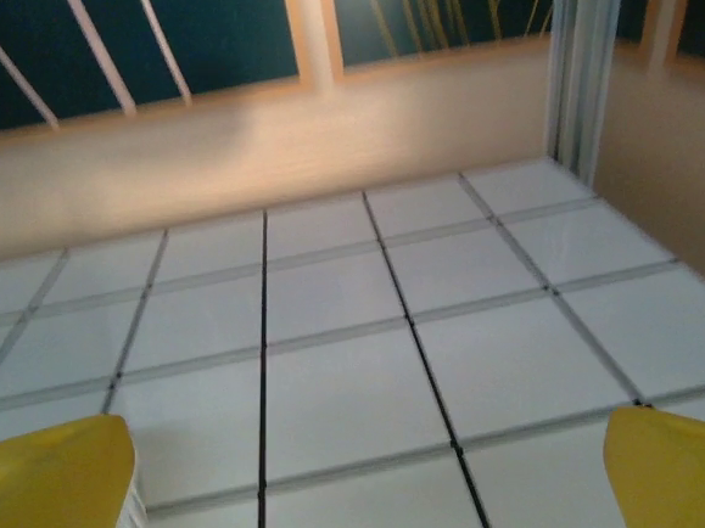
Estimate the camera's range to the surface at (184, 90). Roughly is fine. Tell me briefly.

Maybe 18 in.

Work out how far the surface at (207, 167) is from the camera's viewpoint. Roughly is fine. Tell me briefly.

Depth: 19 in.

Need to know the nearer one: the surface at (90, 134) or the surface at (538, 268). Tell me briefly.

The surface at (538, 268), I think.

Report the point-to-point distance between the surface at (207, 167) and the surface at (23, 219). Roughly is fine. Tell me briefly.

approx 8 in

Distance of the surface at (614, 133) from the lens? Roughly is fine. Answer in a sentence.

It's roughly 18 in from the lens.

